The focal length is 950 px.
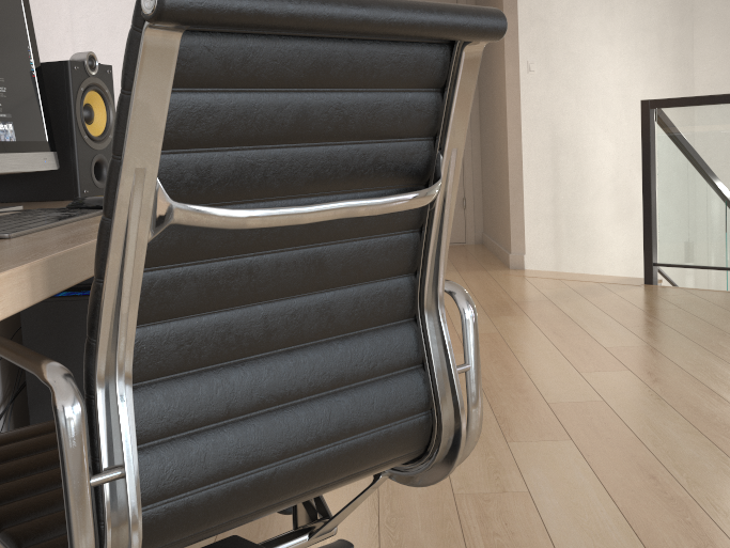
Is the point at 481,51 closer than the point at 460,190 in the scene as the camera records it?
Yes

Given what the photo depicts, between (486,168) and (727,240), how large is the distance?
2.52m

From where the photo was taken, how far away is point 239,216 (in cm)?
87

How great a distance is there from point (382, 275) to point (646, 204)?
434cm

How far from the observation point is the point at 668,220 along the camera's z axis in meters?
5.13

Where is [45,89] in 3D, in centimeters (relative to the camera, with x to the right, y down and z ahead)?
(-75, -43, 219)

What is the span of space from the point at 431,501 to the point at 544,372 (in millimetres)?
1281

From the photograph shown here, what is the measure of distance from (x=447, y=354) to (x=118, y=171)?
0.52 m

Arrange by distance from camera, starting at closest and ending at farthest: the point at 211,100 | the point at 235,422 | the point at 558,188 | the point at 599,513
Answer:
the point at 211,100 → the point at 235,422 → the point at 599,513 → the point at 558,188

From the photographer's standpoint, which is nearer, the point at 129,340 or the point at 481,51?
the point at 129,340

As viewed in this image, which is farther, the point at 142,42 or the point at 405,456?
the point at 405,456

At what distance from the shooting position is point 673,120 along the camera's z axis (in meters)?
5.03

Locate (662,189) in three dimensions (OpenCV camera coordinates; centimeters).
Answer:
(159, -45, 513)

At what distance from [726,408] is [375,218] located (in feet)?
7.07

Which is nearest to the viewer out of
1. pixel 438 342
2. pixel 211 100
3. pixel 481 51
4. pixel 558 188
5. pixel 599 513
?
pixel 211 100

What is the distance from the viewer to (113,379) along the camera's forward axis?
0.87 meters

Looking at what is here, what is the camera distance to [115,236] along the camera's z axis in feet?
2.74

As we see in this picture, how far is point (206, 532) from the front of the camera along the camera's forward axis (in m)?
0.99

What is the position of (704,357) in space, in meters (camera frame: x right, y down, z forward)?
(1.25, 0.31, 3.55)

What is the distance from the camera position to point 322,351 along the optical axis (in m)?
1.08

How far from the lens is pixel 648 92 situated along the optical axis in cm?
697

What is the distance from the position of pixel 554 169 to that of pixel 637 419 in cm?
357

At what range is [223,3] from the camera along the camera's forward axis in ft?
2.58
